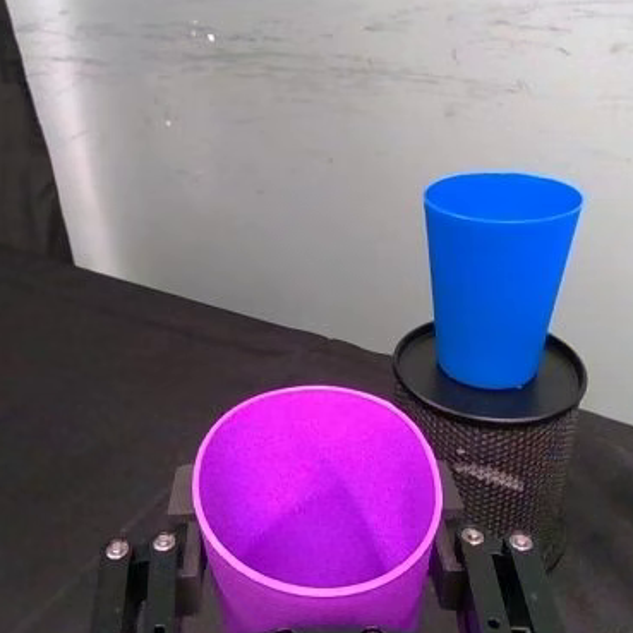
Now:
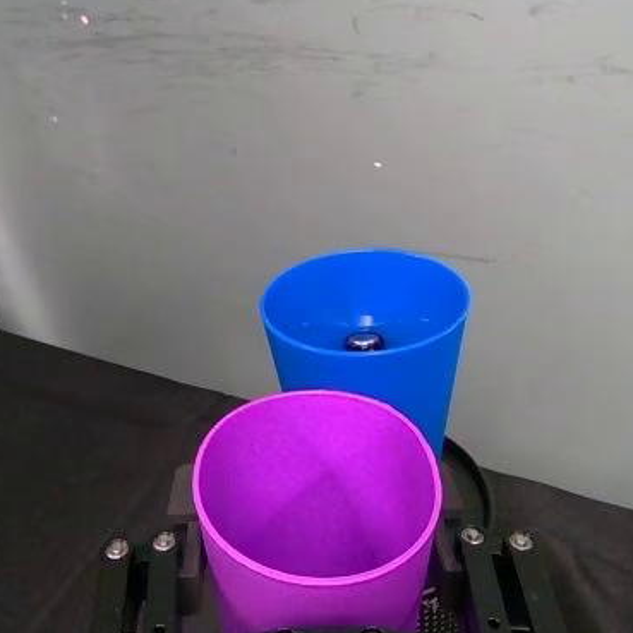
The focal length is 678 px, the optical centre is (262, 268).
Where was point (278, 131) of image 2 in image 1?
[374, 143]
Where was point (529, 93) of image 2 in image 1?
[605, 120]
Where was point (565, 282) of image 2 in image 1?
[625, 294]
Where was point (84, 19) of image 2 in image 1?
[211, 37]
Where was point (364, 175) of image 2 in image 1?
hidden
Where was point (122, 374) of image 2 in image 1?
[240, 317]
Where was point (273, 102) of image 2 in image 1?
[372, 117]
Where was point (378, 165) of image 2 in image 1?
hidden
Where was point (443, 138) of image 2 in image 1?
[524, 156]
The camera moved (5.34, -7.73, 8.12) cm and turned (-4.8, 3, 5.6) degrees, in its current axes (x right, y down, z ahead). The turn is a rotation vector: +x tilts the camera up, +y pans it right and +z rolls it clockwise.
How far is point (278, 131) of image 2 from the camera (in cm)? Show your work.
Match in image 1: (374, 143)
Lens distortion: small
Corrected for the turn = (374, 143) rotated by (4.8, -3, -5.6) degrees = (324, 76)
Disparity in y = 76 − 131 = -55 px
Pixels from centre = 76 − 268 = -192 px
Depth = (focal length × move down − pixels from centre × move ahead) / disparity = (678 × (-7.73) − (-192) × 8.12) / (-55) = (-5240.94 − (-1559.04)) / (-55) = -3681.9 / (-55) = 66.9 cm
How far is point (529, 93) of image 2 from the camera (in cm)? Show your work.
Match in image 1: (605, 120)
Lens distortion: small
Corrected for the turn = (605, 120) rotated by (4.8, -3, -5.6) degrees = (550, 32)
Disparity in y = 32 − 93 = -61 px
Pixels from centre = 32 − 268 = -236 px
Depth = (focal length × move down − pixels from centre × move ahead) / disparity = (678 × (-7.73) − (-236) × 8.12) / (-61) = (-5240.94 − (-1916.32)) / (-61) = -3324.62 / (-61) = 54.5 cm
